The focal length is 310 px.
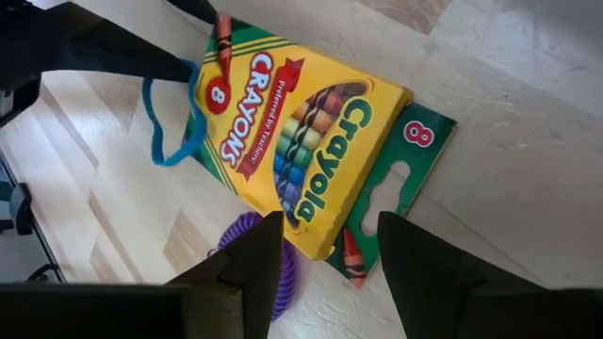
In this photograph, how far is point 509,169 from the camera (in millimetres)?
92

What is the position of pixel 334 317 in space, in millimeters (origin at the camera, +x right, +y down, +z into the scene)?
(14, 63, 130)

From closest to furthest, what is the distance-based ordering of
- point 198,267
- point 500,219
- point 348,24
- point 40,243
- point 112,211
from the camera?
point 198,267, point 500,219, point 348,24, point 112,211, point 40,243

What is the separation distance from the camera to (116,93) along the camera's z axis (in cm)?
21.9

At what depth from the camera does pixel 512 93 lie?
90 mm

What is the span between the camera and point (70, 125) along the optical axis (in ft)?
0.88

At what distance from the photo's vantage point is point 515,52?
0.292 feet

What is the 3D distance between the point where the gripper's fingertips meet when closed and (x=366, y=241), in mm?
18

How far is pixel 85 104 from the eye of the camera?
0.25 meters

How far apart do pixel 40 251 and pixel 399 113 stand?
40.0cm

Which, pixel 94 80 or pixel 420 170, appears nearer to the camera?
pixel 420 170

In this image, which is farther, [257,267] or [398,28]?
[398,28]

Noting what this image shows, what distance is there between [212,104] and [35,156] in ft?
0.98

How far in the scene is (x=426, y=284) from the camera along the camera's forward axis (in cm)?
7.2

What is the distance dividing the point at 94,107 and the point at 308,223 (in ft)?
0.71

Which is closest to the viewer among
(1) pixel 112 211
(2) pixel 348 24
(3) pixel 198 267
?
(3) pixel 198 267

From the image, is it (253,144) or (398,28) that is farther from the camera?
(253,144)

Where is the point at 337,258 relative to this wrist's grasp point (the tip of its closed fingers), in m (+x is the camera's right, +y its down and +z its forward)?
(0.004, 0.017, 0.014)

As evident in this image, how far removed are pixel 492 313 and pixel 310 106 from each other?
0.282 feet

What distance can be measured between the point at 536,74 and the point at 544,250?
5.1cm

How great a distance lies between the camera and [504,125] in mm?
92

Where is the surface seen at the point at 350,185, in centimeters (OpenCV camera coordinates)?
(1.8, 0.6, 10.9)

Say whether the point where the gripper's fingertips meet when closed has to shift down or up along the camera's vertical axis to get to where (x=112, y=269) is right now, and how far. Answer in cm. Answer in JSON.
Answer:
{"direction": "down", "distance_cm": 6.1}

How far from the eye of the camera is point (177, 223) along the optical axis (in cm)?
18.8

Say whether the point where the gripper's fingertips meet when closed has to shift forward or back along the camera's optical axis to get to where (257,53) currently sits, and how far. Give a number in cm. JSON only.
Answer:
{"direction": "forward", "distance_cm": 2.1}

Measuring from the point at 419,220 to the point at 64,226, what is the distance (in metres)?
0.33

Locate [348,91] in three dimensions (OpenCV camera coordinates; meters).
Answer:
(0.017, -0.028, 0.108)
